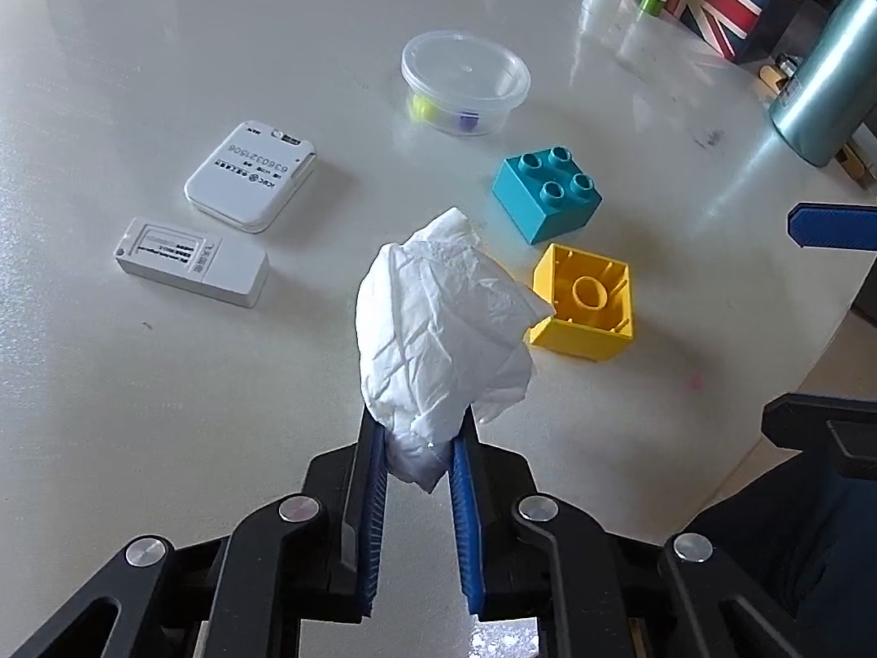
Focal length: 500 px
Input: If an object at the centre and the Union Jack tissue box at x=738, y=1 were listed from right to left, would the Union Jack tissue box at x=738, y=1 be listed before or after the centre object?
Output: Before
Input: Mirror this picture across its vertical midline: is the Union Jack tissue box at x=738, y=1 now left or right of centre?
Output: Left
